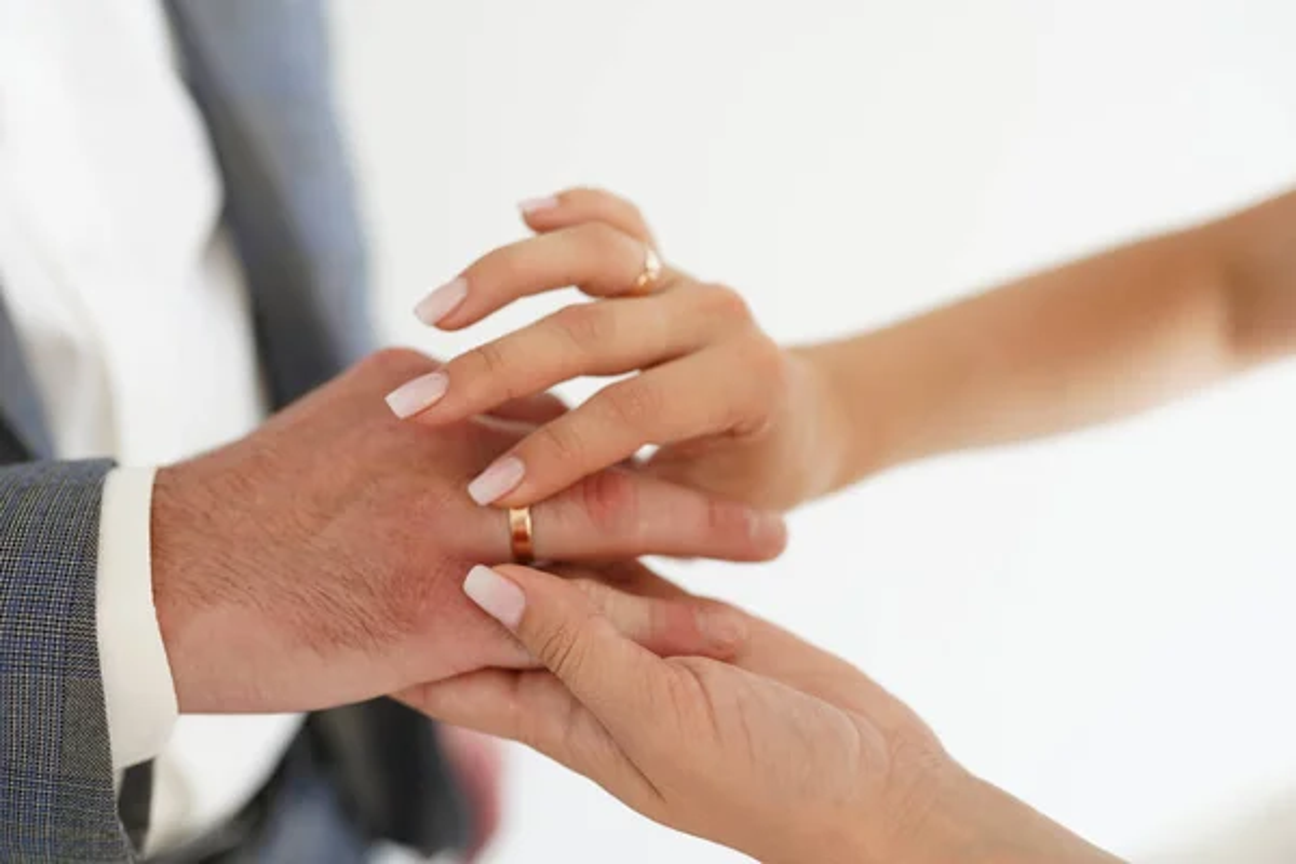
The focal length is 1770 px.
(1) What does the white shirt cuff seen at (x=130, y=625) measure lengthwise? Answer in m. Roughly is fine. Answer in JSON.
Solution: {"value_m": 0.08}
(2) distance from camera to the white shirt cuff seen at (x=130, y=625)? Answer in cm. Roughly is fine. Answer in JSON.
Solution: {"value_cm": 50}
